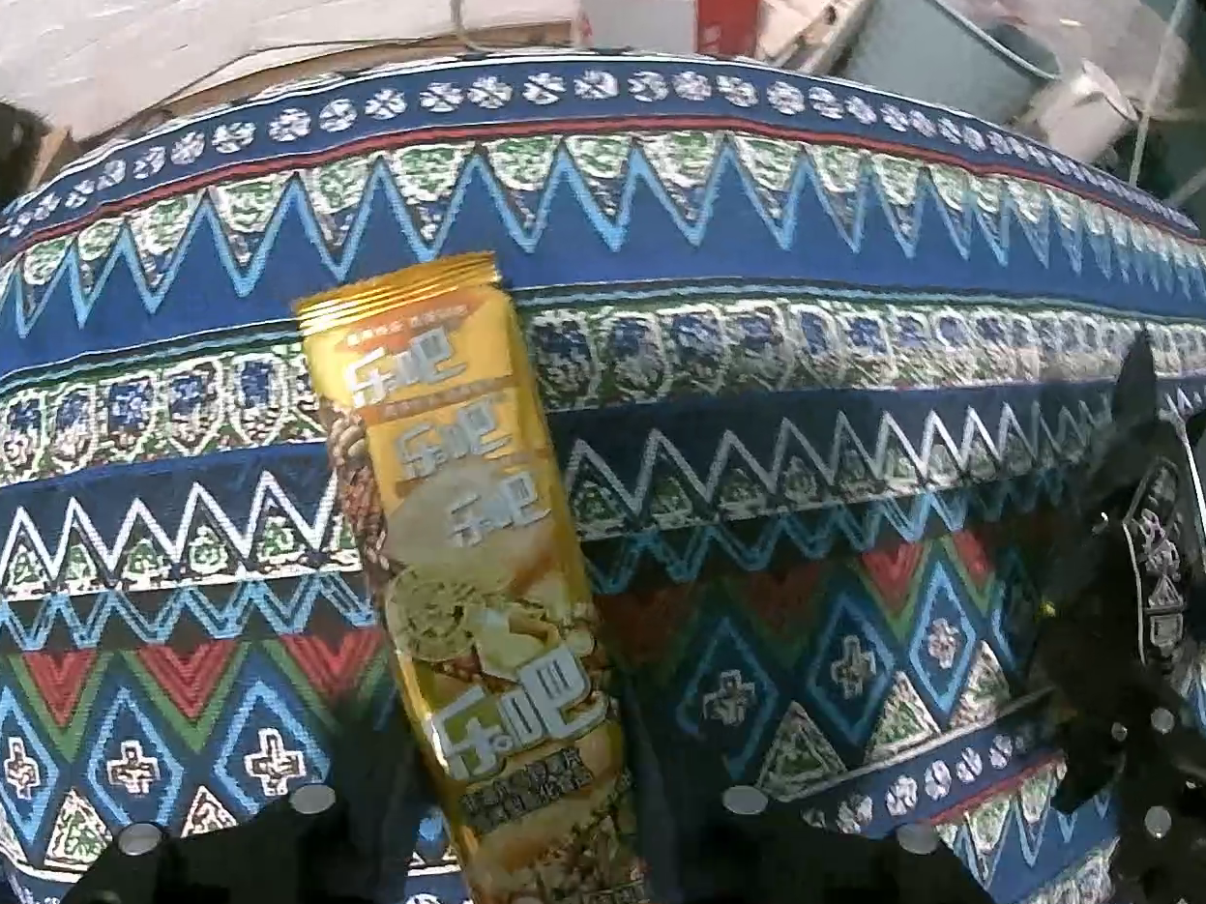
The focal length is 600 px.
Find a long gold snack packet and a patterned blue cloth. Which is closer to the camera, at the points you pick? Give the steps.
Long gold snack packet: pixel (455, 508), depth ≈ 10.0 cm
Patterned blue cloth: pixel (831, 329), depth ≈ 14.0 cm
Depths: 10.0 < 14.0
Closer: long gold snack packet
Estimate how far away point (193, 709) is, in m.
0.117
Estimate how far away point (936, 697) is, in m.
0.134
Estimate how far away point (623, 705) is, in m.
0.103
